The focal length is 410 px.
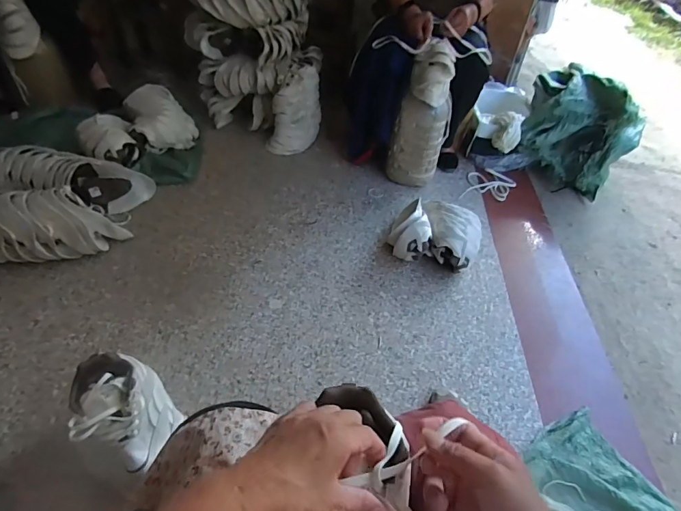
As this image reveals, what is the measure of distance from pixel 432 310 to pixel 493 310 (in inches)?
6.74

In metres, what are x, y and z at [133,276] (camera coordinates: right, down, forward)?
(-0.543, 0.055, 1.103)

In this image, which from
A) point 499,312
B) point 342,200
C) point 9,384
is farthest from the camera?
point 342,200

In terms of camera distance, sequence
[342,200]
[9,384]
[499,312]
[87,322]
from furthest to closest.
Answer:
[342,200]
[499,312]
[87,322]
[9,384]

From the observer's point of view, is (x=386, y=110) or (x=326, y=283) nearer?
(x=326, y=283)

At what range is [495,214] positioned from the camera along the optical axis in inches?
59.11

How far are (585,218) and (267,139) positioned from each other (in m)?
1.276

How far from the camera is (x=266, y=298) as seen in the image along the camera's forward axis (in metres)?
1.079

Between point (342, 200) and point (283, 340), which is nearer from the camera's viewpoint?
point (283, 340)

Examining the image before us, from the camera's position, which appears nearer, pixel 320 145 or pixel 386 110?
pixel 386 110

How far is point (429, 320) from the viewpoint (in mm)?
1072

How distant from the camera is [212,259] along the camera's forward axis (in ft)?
3.820

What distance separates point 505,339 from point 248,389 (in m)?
0.643

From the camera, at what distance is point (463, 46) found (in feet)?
4.369

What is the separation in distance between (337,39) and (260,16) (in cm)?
47.9

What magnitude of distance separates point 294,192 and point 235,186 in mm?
195

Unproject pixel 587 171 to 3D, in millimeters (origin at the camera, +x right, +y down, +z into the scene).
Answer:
(971, -328, 1600)

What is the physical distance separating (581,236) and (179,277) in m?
1.351

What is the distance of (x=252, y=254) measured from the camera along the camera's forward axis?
119.2cm

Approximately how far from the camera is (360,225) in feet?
4.375

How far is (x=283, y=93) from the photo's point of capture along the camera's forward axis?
61.90 inches

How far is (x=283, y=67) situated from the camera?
1.646 m

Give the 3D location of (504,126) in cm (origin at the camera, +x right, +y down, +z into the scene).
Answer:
(63.8, -50.1, 159.5)
